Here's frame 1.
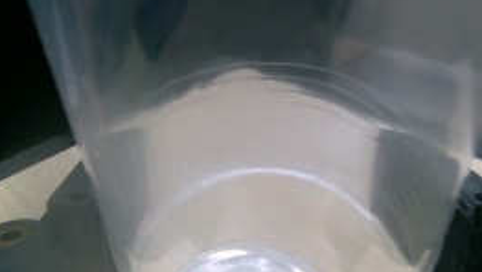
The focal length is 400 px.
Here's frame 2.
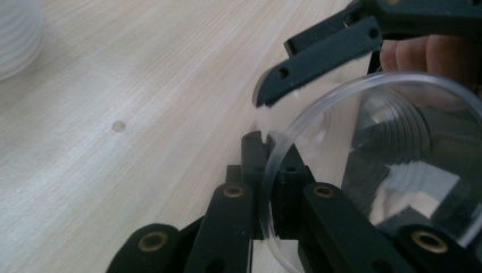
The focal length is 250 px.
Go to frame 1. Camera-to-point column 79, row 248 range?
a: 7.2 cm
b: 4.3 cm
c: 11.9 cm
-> a
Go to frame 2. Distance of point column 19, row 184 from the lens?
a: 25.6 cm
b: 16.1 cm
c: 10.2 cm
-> c
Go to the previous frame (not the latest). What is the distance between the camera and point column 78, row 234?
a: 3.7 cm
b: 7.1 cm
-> b
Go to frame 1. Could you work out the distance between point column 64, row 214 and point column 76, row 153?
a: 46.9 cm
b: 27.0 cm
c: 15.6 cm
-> a
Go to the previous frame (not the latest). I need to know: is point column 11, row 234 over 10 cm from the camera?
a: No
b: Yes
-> a
